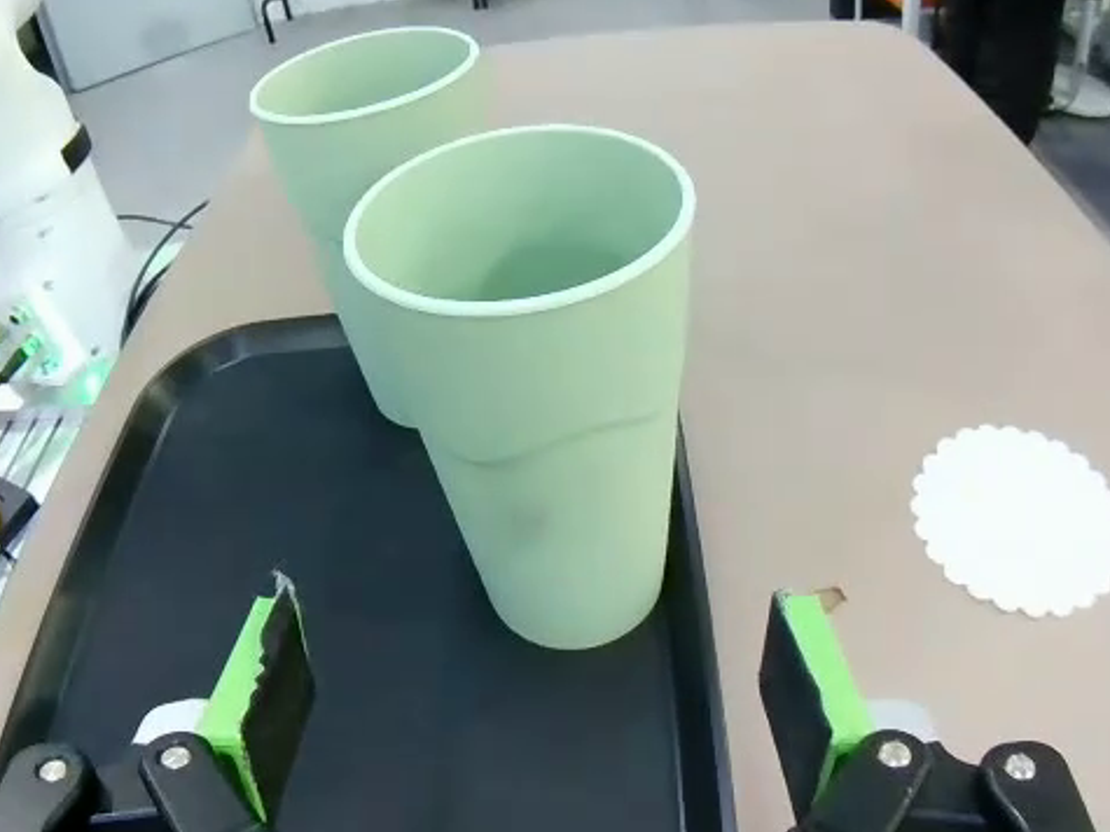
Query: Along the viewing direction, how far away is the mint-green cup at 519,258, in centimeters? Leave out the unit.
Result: 25.2
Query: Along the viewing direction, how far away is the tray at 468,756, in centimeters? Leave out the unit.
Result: 26.0
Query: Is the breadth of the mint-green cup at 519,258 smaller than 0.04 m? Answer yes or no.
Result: No.
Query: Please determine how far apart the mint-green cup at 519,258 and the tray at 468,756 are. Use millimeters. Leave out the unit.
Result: 161
